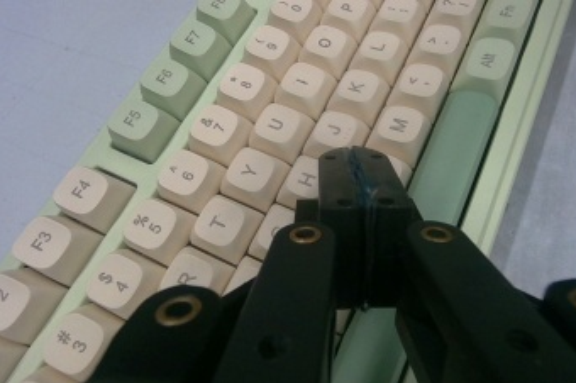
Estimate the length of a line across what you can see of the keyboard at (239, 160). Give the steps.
True span ~ 18.7 cm
Edge pixels: (20, 233), (552, 57)
Span in pixels = sqrt((552 - 20)**2 + (233 - 57)**2) = 560 px
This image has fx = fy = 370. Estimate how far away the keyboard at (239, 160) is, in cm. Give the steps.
Distance = focal length * true span / span in pixels = 370 * 18.7 / 560 = 12.4 cm
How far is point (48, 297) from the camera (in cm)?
10.9
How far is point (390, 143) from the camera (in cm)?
11.6
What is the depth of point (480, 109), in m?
0.12
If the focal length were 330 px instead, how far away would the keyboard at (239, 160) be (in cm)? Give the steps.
Distance = focal length * true span / span in pixels = 330 * 18.7 / 560 = 11.0 cm
